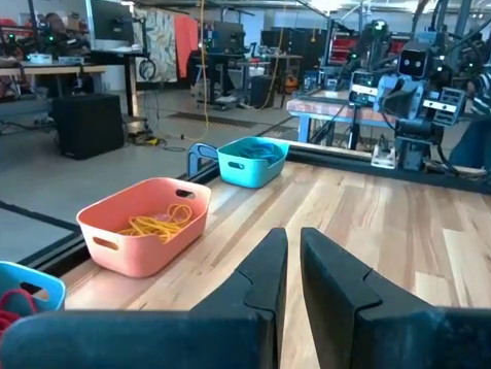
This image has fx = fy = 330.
Please work out how wide the orange basket seen at (134, 256) is. Give it in mm. Return JSON.
=> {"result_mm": 155}
Measure how far the orange basket seen at (134, 256) and the teal basket seen at (241, 164) are from each other. Give it in mm. Return JSON.
=> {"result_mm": 292}
Compare the teal basket seen at (241, 164) with the orange basket seen at (134, 256): which one is closer to the camera? Return JSON.
=> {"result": "orange basket"}
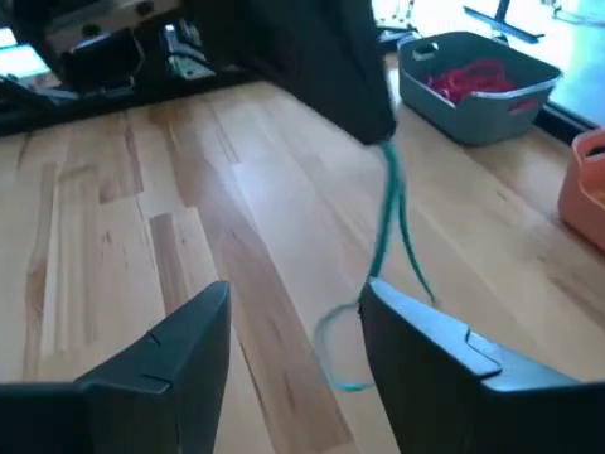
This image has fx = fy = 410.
Please work out how wide the teal basket is. Give it in mm. Return JSON.
=> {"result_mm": 156}
